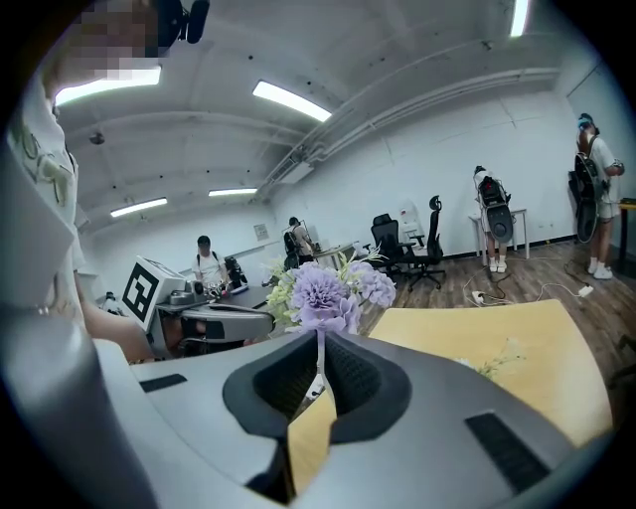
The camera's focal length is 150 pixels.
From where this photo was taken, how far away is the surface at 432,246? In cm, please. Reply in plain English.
The surface at 432,246 sits 185.9 centimeters from the camera.
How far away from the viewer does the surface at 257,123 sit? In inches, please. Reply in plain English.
Looking through the camera, the surface at 257,123 is about 94.3 inches away.
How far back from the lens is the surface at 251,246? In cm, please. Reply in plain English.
From the viewpoint of this photo, the surface at 251,246 is 550.9 centimeters away.
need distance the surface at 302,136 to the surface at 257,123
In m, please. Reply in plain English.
The distance separating the surface at 302,136 and the surface at 257,123 is roughly 1.324 meters.
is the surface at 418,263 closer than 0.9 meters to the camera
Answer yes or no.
no
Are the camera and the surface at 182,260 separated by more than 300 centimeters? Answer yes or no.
yes
